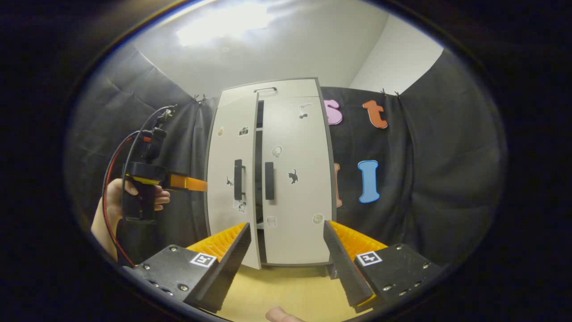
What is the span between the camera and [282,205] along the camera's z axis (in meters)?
0.523

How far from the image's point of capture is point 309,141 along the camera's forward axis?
0.557 metres

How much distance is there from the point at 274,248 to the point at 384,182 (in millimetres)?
858

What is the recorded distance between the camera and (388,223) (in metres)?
0.787

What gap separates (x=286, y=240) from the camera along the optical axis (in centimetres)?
49.5

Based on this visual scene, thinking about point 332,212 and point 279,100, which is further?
point 279,100

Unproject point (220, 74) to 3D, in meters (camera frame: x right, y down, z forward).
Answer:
(-1.053, -1.609, 1.654)

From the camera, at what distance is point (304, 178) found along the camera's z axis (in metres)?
0.531

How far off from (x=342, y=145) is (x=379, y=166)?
1.048 ft

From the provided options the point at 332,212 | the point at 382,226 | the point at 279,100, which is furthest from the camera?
the point at 382,226

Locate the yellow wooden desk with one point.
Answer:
(286,290)

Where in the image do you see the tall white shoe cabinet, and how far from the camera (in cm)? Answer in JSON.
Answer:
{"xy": [286, 179], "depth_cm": 54.1}

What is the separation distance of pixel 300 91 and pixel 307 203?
587 mm

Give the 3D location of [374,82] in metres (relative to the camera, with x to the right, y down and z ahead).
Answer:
(1.171, -1.251, 1.335)

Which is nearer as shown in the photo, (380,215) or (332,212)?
(332,212)

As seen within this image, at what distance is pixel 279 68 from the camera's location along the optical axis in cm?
174.4

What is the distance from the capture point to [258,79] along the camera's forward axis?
193.8 centimetres

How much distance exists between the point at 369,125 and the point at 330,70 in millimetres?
1682

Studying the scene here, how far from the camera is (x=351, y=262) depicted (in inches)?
2.59
